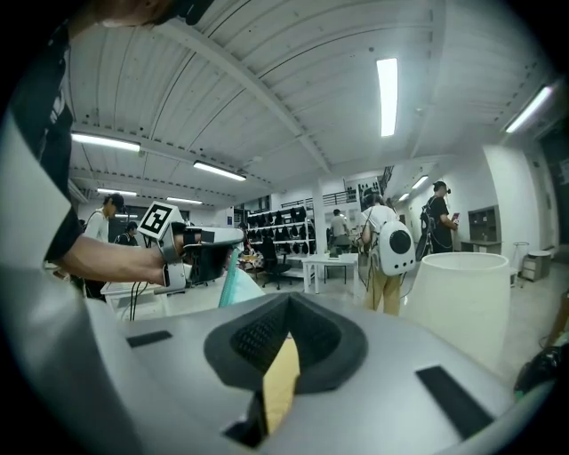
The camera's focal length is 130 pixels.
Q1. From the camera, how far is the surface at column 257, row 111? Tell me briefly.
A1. Around 159cm.

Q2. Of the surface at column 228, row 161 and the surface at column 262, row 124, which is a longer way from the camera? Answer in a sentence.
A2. The surface at column 228, row 161 is deeper.

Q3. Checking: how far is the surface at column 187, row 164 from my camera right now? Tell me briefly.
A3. About 256cm from the camera.

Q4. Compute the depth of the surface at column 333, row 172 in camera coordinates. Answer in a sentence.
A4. It's about 329cm away.

